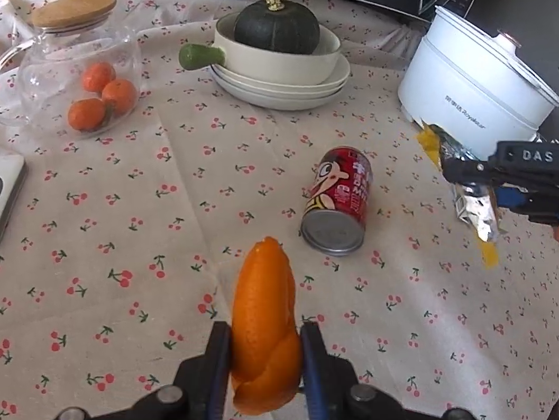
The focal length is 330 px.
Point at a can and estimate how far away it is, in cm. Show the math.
Position in the image: (332, 228)
Endpoints: (310, 193), (366, 207)
Apparent size = √((366 - 310)² + (207 - 193)²) = 58 px
Actual size ≈ 4.5 cm
Depth = focal length × actual size / apparent size = 330 × 4.5 / 58 = 25.6 cm
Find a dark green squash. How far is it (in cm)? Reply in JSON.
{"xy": [276, 24], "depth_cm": 28.7}
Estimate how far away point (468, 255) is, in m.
0.296
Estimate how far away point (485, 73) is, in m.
0.284
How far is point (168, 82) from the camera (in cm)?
33.7
